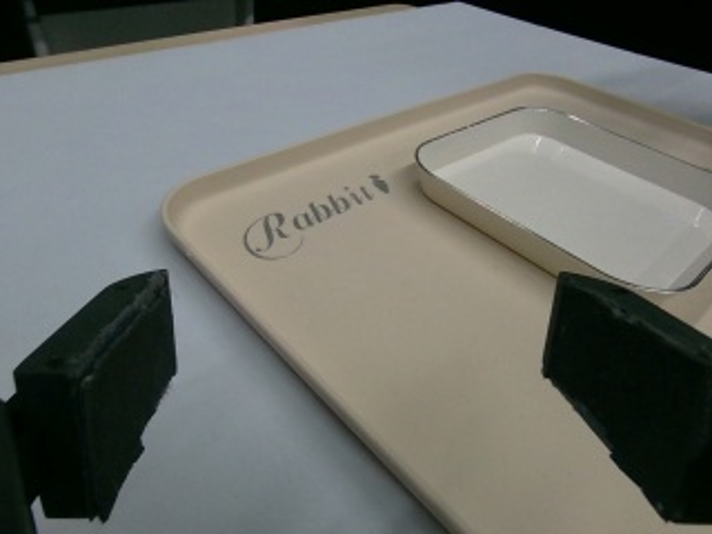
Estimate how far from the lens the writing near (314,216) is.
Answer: 25.9 cm
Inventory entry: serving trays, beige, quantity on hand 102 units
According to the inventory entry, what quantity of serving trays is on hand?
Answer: The quantity on hand is 102 units.
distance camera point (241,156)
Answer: 30.8 cm
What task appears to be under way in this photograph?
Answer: Possibly approaching a tray or dish
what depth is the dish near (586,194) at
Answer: 30.9 cm
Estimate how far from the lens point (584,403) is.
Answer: 9.6 cm
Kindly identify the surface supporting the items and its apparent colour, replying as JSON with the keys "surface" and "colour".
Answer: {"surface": "tabletop", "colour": "pale bluish white"}
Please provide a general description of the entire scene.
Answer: A beige tray bearing the word "Rabbit" lies on a pale, flat surface, and a shallow white dish with a dark rim rests on the tray. Two dark gripper fingers, held apart, are visible in the foreground. The background is mostly dark.
